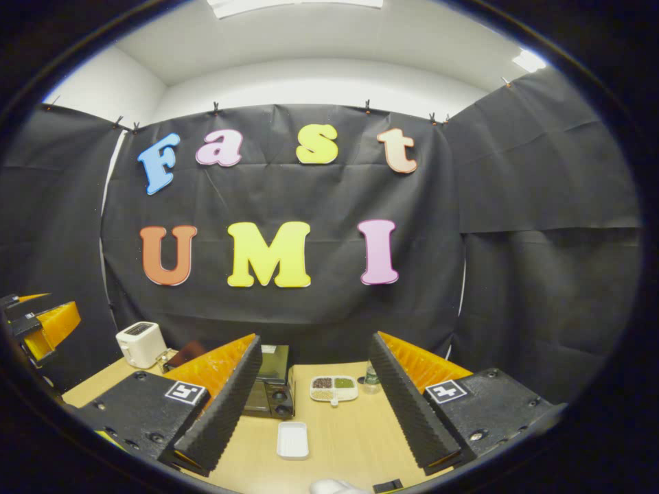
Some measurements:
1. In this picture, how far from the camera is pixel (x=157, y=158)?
76.4 centimeters
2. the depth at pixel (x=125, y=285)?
70.3 centimeters
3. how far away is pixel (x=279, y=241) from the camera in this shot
90.2 centimeters
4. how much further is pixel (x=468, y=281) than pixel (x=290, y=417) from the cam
45.5 centimeters
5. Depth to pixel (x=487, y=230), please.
74.5 centimeters
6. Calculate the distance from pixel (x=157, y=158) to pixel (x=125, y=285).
74.0 centimeters
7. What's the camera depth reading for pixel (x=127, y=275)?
70.6 centimeters
